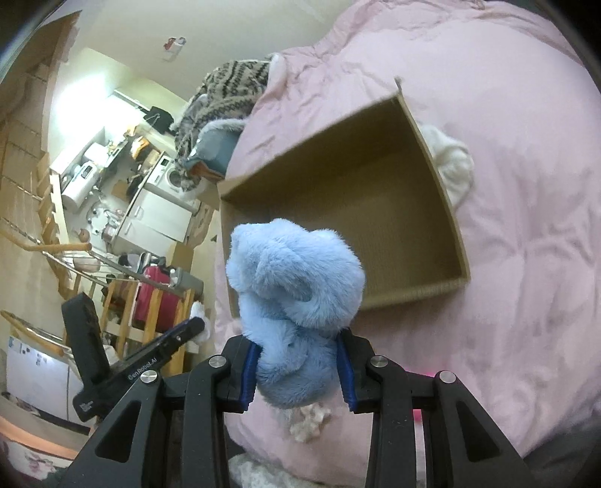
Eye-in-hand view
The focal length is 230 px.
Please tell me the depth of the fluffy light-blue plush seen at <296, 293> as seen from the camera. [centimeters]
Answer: 8.8 centimeters.
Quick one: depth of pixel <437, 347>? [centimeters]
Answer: 18.9 centimeters.
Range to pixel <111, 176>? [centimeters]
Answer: 225.4 centimeters.
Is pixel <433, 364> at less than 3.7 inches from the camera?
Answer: No.
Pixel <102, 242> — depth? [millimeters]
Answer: 2042 millimeters.
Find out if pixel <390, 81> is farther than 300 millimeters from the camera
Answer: Yes.
